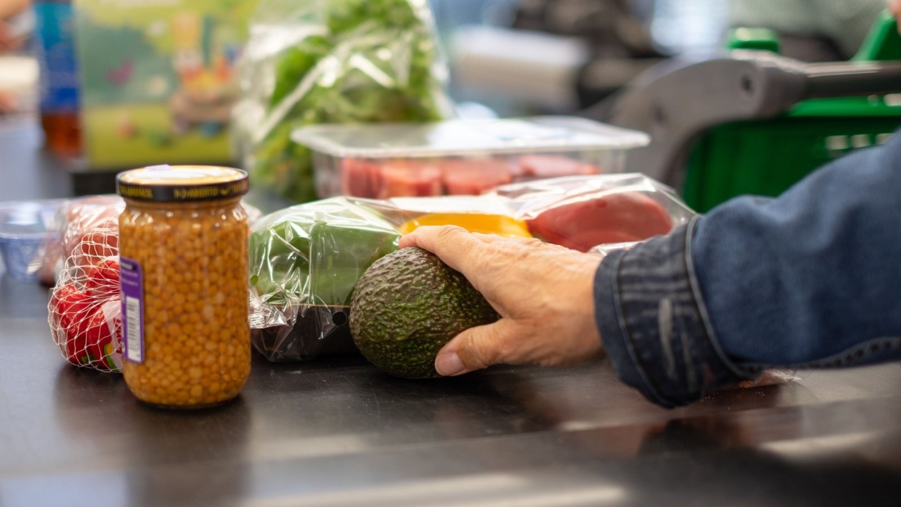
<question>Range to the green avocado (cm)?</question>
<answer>~77.1 centimeters.</answer>
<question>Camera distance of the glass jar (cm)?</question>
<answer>~71.3 centimeters.</answer>
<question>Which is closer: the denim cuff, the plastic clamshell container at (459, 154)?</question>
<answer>The denim cuff.</answer>
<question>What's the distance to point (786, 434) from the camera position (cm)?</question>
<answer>~72.0 centimeters.</answer>
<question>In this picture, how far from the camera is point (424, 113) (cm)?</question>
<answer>~121.1 centimeters.</answer>
